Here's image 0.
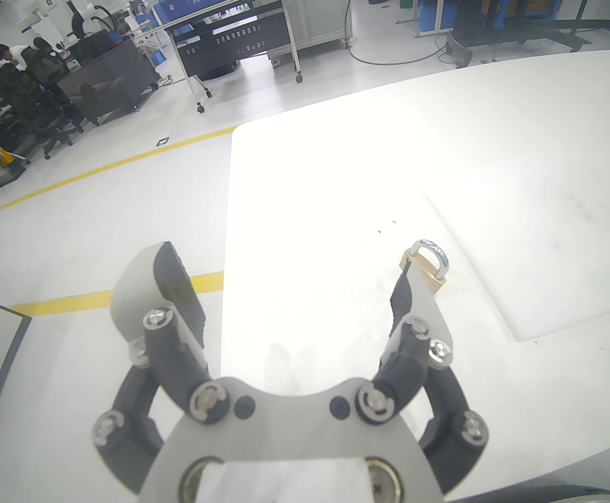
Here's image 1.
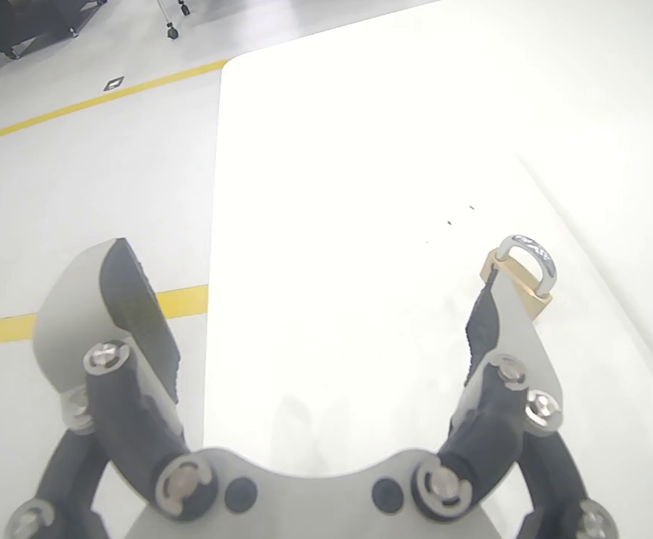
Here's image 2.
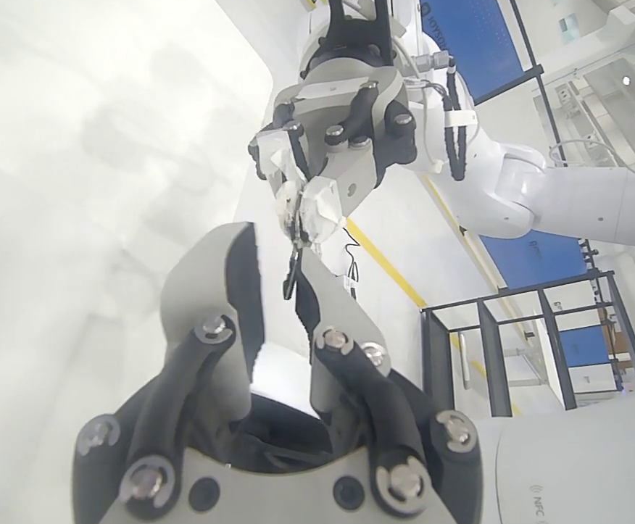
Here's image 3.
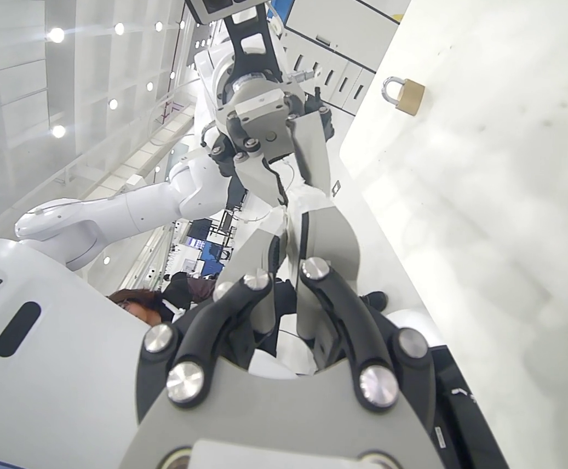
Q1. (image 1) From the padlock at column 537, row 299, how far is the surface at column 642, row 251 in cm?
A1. Roughly 9.8 centimetres

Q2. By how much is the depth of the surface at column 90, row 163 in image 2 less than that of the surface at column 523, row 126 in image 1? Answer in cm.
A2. 4.4 centimetres

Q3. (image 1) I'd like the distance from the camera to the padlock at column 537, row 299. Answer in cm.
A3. Roughly 21.2 centimetres

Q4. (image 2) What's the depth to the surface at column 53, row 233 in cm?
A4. Roughly 22.9 centimetres

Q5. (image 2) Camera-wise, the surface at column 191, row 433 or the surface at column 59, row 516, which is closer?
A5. The surface at column 191, row 433

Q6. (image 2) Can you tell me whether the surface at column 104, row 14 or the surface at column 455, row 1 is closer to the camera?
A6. The surface at column 104, row 14

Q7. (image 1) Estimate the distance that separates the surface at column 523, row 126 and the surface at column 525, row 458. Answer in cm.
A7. Roughly 31.4 centimetres

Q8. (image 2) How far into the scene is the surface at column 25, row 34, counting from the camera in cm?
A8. Roughly 24.2 centimetres

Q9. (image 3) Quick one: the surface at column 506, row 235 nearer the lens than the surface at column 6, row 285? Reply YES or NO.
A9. YES

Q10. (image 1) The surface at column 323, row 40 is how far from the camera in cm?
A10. Roughly 45.1 centimetres

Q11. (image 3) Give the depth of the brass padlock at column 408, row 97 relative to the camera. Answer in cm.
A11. Roughly 37.0 centimetres

